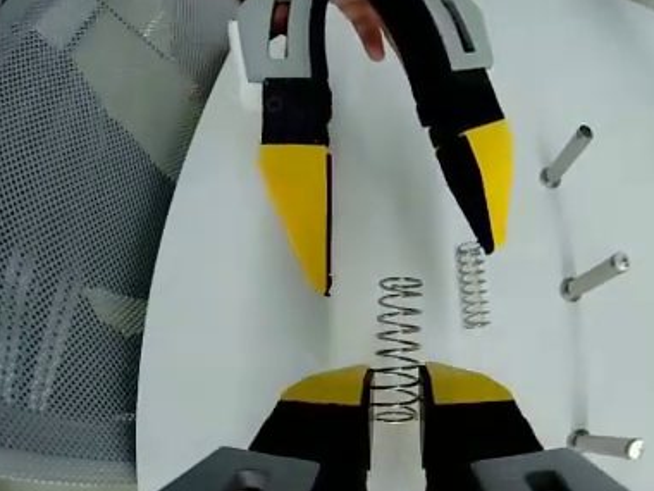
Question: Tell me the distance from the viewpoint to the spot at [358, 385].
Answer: 101 mm

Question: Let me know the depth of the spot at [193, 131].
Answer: 290 mm

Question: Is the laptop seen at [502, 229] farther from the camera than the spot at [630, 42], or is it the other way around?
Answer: No laptop visible

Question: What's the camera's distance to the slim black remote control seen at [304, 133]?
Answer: No slim black remote control visible

